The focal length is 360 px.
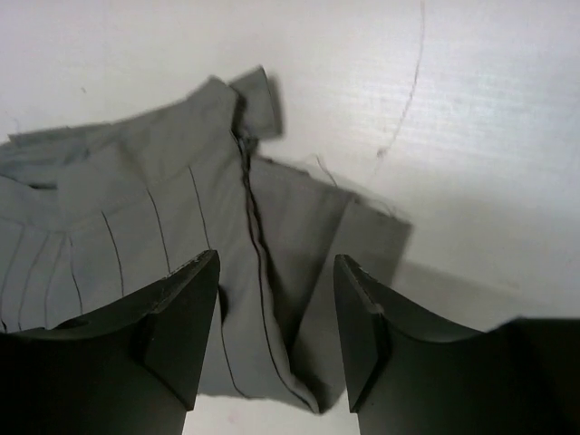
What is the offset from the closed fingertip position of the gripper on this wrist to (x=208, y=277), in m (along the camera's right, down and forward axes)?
(-0.024, 0.004, -0.017)

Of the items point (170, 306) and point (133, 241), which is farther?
point (133, 241)

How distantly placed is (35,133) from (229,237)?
0.816ft

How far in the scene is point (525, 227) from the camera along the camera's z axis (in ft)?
0.596

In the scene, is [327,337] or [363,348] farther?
[327,337]

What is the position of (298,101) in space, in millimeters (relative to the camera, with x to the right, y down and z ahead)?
(5, -78, 229)

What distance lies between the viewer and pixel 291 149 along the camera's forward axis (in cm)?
23.4

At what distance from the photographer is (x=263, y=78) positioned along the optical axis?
0.743ft

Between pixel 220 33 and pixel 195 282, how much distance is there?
0.206 meters

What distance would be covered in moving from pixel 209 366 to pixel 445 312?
154 millimetres

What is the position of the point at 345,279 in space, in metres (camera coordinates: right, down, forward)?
(0.019, 0.019, 0.120)

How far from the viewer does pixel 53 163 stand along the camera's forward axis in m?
0.320

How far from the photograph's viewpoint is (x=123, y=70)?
295 mm

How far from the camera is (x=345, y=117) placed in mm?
216

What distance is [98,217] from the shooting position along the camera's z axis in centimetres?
29.0

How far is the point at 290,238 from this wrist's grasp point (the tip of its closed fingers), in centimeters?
7.7

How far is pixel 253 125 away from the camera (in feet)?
0.774

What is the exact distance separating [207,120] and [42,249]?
0.219 metres

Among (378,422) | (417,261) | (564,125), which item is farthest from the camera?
(417,261)

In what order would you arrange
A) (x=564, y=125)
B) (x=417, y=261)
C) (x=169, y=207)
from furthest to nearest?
(x=169, y=207)
(x=417, y=261)
(x=564, y=125)

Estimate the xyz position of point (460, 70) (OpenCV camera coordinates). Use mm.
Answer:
(90, -81, 186)

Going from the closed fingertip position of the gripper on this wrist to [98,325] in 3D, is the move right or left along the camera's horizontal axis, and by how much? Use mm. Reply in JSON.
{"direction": "left", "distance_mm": 33}

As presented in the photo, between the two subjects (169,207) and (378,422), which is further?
(169,207)

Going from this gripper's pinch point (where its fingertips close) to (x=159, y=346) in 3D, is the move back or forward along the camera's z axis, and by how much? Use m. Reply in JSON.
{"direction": "back", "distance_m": 0.067}

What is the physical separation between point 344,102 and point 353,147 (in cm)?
2.8

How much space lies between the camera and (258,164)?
0.766 feet

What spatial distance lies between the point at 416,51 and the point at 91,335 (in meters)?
0.205
